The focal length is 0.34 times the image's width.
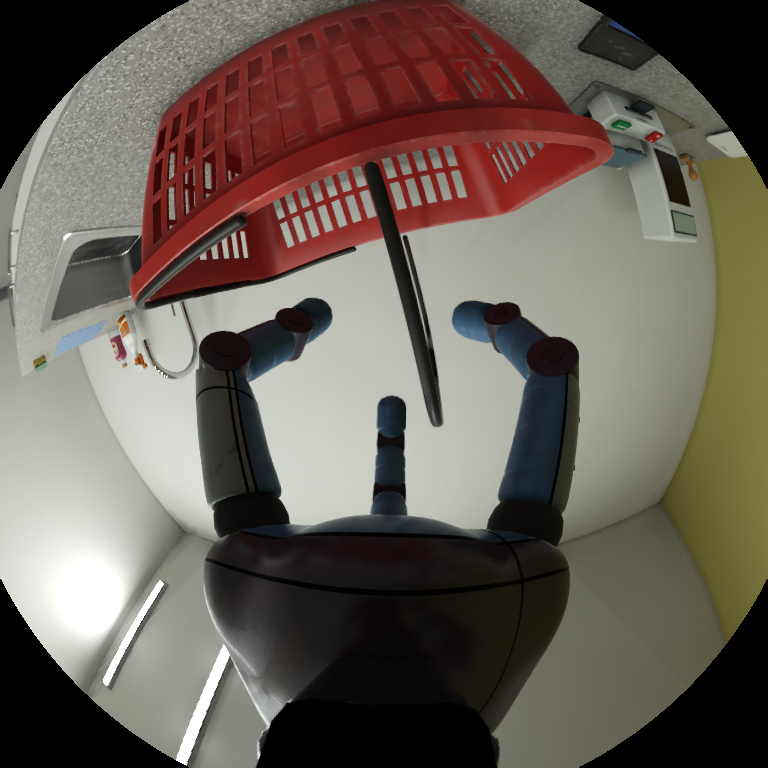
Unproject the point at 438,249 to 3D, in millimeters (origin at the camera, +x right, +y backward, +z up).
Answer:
(134, -572, 332)

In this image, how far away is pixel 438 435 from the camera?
0.792 m

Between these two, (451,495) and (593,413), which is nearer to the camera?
(593,413)

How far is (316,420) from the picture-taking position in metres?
0.833

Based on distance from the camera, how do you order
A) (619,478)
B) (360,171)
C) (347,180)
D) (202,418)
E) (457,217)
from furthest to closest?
(619,478) > (347,180) > (360,171) > (457,217) > (202,418)

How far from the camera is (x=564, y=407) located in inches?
2.20

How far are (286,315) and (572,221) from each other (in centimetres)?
77.6

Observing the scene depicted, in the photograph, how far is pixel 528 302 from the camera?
588 millimetres

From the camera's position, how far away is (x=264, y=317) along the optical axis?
706 mm

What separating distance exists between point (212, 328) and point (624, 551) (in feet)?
7.071

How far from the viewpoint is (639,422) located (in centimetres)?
66.1

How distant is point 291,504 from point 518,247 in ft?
4.280

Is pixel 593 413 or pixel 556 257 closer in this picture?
pixel 556 257

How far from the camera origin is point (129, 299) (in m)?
0.586

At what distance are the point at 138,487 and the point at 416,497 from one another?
2283 millimetres

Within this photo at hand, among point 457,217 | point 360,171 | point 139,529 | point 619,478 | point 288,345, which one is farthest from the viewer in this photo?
point 139,529

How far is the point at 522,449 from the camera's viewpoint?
0.182ft

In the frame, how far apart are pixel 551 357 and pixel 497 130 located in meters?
0.121

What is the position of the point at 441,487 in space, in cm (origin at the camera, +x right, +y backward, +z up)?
(21.1, -88.6, -38.1)

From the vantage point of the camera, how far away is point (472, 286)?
0.597m

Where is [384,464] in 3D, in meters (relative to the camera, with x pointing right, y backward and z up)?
(0.000, -0.141, -0.045)

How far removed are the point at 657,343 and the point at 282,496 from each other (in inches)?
64.95
